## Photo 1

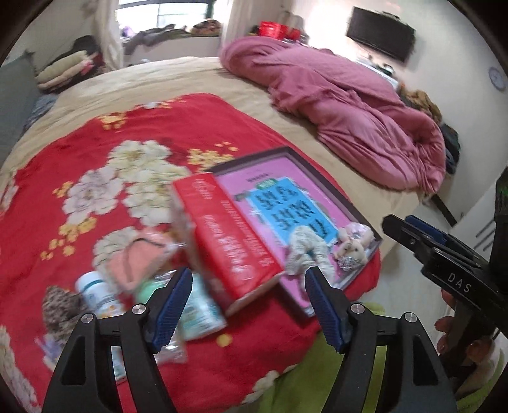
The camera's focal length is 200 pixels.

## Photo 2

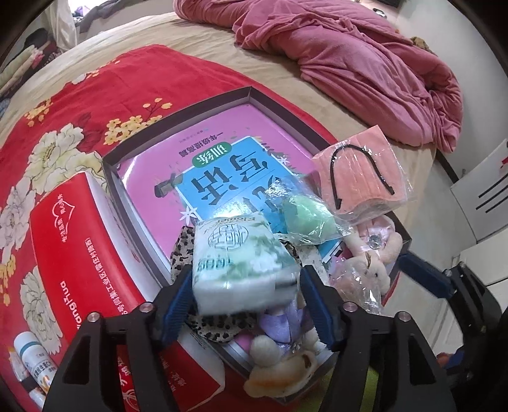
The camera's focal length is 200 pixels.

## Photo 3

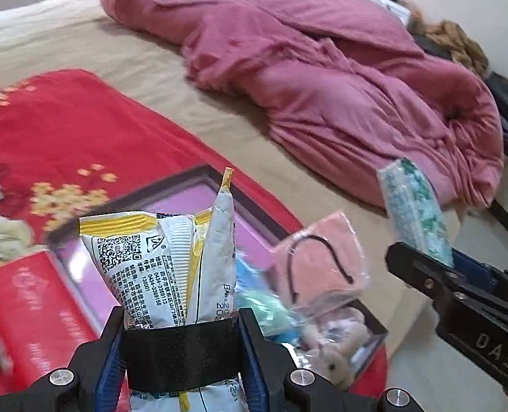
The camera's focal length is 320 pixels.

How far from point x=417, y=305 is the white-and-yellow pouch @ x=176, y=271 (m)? 0.465
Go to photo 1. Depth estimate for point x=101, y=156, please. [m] 0.368
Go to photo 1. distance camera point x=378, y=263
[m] 0.342
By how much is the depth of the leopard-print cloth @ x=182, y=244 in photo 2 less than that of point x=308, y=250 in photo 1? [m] 0.155
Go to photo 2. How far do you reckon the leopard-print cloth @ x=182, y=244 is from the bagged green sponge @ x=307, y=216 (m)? 0.099
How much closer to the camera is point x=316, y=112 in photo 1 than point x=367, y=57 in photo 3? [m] 0.134
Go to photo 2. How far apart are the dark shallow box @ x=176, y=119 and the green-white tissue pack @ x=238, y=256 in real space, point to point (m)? 0.198
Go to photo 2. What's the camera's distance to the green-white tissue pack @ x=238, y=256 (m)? 0.097
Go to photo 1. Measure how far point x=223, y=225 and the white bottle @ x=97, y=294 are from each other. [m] 0.194
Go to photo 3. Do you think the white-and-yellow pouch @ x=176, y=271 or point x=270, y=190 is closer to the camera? white-and-yellow pouch @ x=176, y=271
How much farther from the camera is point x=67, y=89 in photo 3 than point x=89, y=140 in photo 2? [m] 0.310
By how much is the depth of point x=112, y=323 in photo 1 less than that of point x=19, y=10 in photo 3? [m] 0.959
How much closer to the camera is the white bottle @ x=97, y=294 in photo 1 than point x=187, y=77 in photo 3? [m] 0.519
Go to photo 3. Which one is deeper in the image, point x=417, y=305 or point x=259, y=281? point x=417, y=305
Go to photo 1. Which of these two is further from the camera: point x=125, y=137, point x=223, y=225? point x=125, y=137
